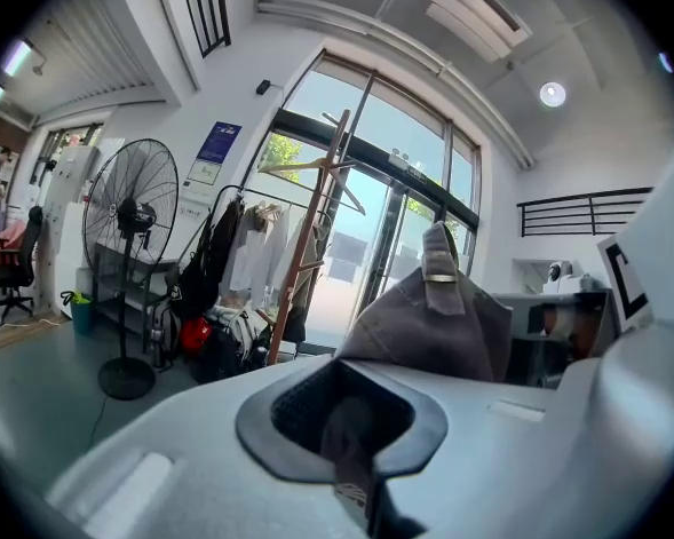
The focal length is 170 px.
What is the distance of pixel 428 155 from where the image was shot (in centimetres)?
227.6

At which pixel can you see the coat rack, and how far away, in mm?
[311,222], 562 mm

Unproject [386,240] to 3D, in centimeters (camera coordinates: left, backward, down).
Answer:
(-60.2, -205.9, -35.3)

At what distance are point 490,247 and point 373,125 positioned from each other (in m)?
2.62

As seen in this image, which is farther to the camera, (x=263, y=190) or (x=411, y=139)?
(x=411, y=139)

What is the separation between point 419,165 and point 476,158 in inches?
76.15

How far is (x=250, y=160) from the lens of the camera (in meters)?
1.52

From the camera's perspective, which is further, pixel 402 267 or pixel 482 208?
pixel 482 208

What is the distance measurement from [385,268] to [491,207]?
243.6cm

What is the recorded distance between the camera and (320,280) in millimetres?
1885

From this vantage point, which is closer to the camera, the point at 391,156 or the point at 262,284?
the point at 262,284

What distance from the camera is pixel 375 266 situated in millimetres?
2033

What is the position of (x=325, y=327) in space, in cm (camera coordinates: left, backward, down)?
(13.3, -193.3, 67.8)

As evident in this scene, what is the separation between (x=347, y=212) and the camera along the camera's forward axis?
6.378 ft

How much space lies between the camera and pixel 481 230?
8.289ft

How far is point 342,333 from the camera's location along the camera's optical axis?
2.00 meters

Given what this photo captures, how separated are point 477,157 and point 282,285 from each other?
4416 mm

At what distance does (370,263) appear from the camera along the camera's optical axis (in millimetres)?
2020
